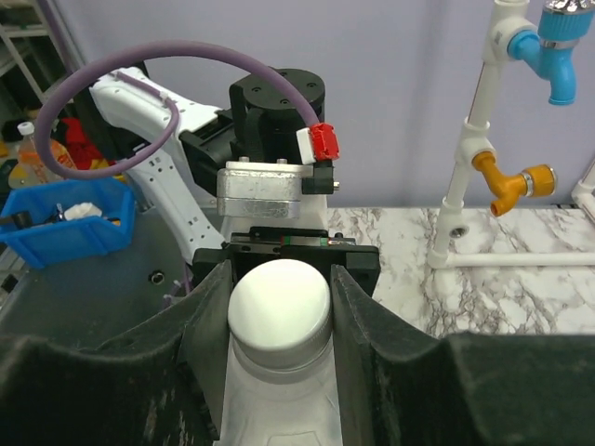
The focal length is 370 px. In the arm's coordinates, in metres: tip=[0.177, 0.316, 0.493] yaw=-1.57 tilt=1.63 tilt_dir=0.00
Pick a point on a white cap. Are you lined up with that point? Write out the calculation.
White cap: at (280, 302)
Going straight down, the gripper lands at: (286, 273)
Gap right in the picture ≈ -0.001 m
Gap up in the picture ≈ -0.020 m
Picture right, in the arm's axes = (cos(yaw), sin(yaw)) = (cos(-1.57), sin(-1.57)) = (0.001, -1.000)
Picture up, in the arm's axes = (-sin(yaw), cos(yaw)) = (1.000, 0.001)
Move = gap right * picture right + gap up * picture up = -0.001 * (0.001, -1.000) + (-0.020) * (1.000, 0.001) = (-0.020, 0.001) m
Target = tip + move = (0.177, 0.316) + (-0.020, 0.001) = (0.157, 0.317) m
Distance to move = sqrt((-0.020)^2 + 0.001^2) = 0.02002 m
Lined up (within 0.02 m)? 0.02002 >= 0.02, so no
